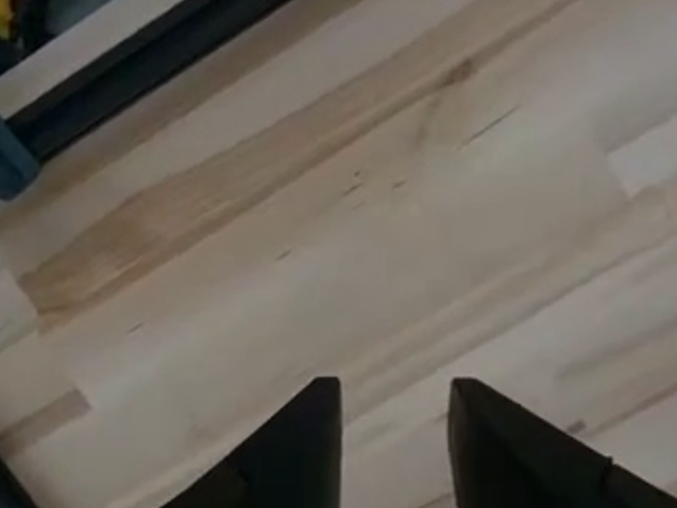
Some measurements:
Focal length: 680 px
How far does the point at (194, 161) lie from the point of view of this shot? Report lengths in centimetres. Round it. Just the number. 31
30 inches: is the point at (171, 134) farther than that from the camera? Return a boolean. False
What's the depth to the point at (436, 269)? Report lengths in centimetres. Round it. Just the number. 32
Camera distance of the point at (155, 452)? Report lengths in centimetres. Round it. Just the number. 33
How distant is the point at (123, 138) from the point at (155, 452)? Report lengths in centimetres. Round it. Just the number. 15
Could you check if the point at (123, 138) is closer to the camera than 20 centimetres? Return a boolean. False
